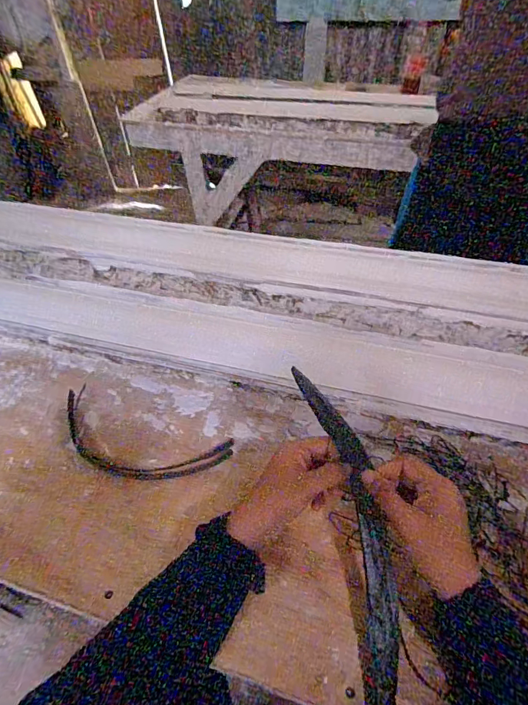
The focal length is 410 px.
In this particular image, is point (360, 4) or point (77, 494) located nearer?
point (77, 494)

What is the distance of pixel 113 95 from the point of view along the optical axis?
2.424 metres

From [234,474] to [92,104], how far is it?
8.808ft

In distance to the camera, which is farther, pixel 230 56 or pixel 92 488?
pixel 230 56

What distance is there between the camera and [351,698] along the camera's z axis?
1.096 feet

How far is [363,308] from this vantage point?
626mm

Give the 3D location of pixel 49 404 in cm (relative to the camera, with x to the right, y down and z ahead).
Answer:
(-28.8, 7.0, 55.2)

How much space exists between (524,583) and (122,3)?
2956 millimetres

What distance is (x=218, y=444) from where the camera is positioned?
1.653ft

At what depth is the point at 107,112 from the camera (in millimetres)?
2456

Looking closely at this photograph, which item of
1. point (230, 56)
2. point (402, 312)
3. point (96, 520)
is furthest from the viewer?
point (230, 56)

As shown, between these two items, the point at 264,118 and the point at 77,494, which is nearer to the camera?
the point at 77,494

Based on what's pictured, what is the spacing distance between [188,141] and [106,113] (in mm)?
1376

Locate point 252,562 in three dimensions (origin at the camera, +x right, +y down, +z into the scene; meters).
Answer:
(-0.011, 0.201, 0.388)

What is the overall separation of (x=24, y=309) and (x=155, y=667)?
552 millimetres

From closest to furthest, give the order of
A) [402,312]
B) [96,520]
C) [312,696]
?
[312,696] → [96,520] → [402,312]

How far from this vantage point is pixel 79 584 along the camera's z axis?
1.360 ft

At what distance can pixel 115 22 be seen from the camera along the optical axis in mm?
2260

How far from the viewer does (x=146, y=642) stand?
0.346m

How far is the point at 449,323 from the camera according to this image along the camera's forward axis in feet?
1.944

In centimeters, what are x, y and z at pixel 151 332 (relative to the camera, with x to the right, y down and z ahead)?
(-16.5, -2.9, 60.2)

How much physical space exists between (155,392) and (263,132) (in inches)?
45.74

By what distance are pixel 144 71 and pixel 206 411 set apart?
2.564 meters
